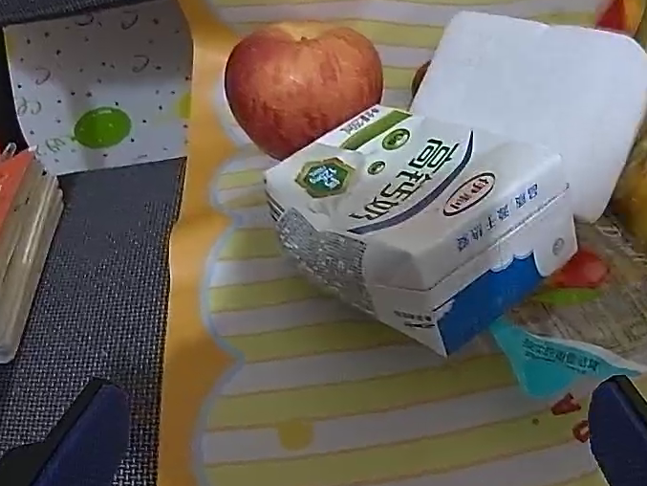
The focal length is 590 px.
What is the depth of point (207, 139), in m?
0.318
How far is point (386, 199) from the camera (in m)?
0.202
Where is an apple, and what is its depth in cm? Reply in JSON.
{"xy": [294, 81], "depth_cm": 26.1}
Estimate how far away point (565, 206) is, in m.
0.184
